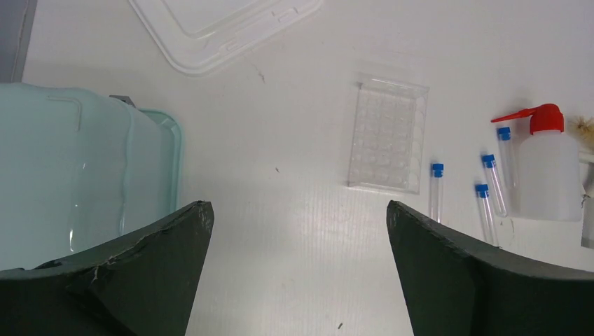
> What's the lateral misalignment of the rack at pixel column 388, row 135 relative to the jaws in mm?
111 millimetres right
> Give the along-axis distance from the fingertip plane to the rack. In mm, please.
Approximately 201 millimetres
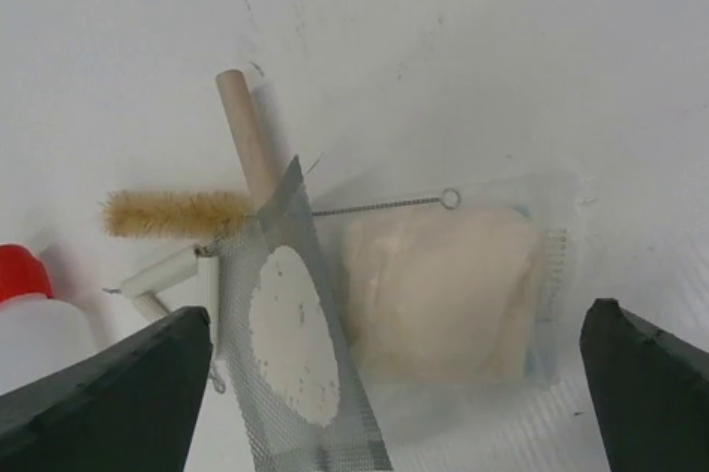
> What's the lateral misalignment of the pouch at pixel column 439, row 294 relative to the jaws in mm?
18 millimetres right
> Give the along-axis distance from the fingertip plane to the pouch at pixel column 439, row 294. In mm, please.
Approximately 80 millimetres
